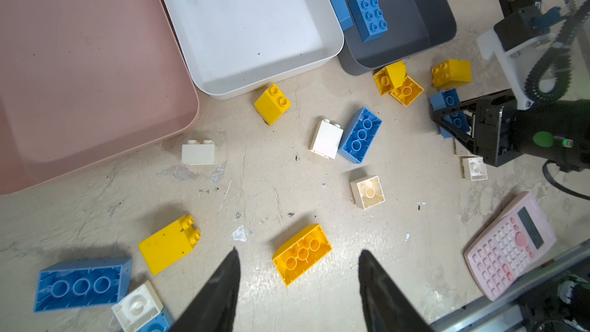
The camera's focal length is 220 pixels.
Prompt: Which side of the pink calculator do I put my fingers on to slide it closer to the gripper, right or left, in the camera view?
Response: Right.

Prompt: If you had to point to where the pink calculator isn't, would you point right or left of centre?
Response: Left.

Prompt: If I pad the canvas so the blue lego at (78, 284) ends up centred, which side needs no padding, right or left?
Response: Right.

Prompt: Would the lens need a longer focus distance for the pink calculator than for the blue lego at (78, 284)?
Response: Yes.

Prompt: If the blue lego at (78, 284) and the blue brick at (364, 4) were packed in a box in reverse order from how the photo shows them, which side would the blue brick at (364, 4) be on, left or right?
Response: Left.

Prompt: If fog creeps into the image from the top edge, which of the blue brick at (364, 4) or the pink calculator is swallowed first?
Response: The blue brick.

